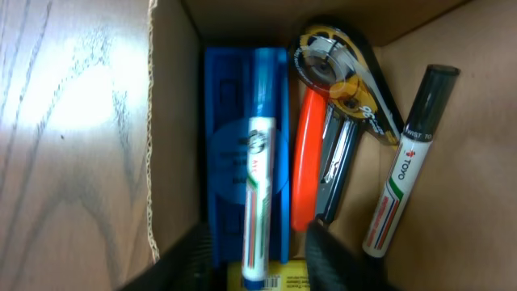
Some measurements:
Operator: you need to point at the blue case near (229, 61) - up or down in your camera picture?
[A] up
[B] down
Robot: A
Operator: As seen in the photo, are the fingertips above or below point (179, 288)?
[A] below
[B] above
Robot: B
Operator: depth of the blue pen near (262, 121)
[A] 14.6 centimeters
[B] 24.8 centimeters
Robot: A
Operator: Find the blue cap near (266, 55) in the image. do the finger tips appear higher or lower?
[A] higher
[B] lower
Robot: B
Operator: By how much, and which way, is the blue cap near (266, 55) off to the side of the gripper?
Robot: Right 0.6 centimeters.
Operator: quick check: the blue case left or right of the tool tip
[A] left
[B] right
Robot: A
